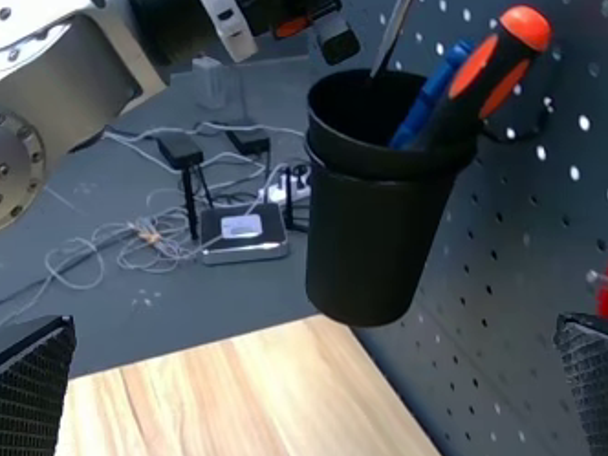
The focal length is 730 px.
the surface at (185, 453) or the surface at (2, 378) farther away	the surface at (185, 453)
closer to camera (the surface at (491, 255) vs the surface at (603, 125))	the surface at (603, 125)
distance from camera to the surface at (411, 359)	54 centimeters
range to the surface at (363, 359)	61 centimeters
